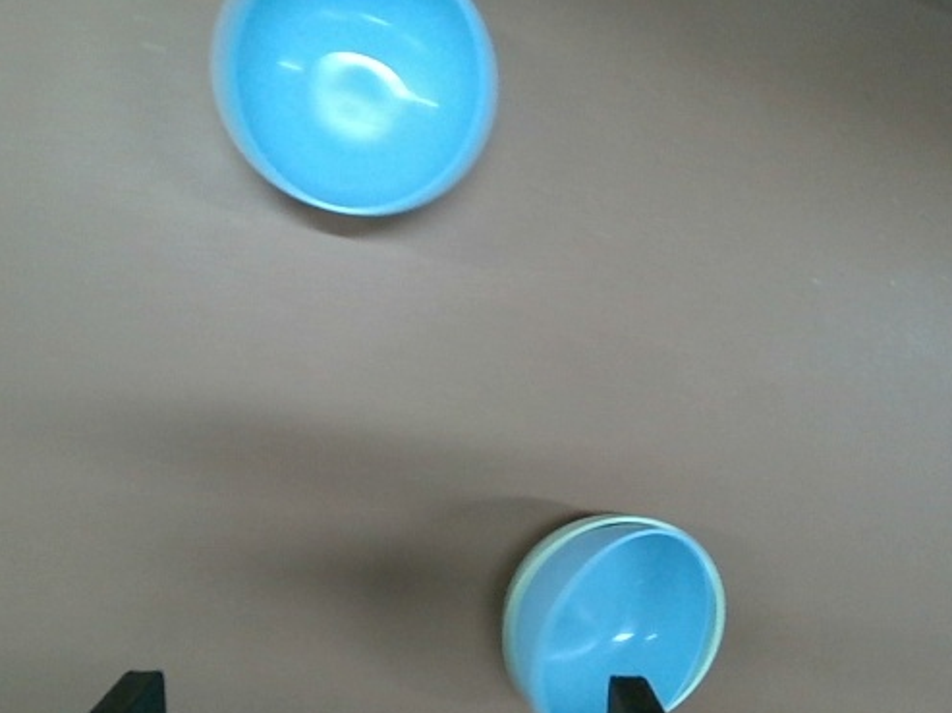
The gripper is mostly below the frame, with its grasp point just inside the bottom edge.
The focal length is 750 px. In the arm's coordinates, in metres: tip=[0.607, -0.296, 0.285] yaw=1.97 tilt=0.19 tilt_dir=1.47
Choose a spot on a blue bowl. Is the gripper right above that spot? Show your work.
Blue bowl: at (632, 613)
Going straight down, the gripper lands at: (338, 428)
Offset right in the picture ≈ 0.178 m
Offset up in the picture ≈ -0.124 m
Picture right, in the arm's axes = (cos(yaw), sin(yaw)) = (cos(1.97), sin(1.97)) = (-0.389, 0.921)
Picture up, in the arm's axes = (-sin(yaw), cos(yaw)) = (-0.921, -0.389)
Move = offset right × picture right + offset up × picture up = 0.178 × (-0.389, 0.921) + (-0.124) × (-0.921, -0.389) = (0.045, 0.212) m
New position = tip + move = (0.607, -0.296) + (0.045, 0.212) = (0.652, -0.084) m
Distance to move = √(0.045² + 0.212²) = 0.217 m
Lined up (within 0.02 m)? 0.217 ≥ 0.02, so no
